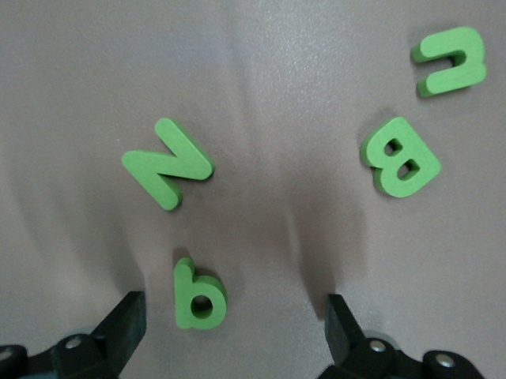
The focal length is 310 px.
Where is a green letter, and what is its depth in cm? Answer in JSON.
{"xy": [412, 153], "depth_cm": 12.9}
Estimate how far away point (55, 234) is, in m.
0.147
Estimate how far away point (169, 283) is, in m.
0.149
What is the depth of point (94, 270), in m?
0.149
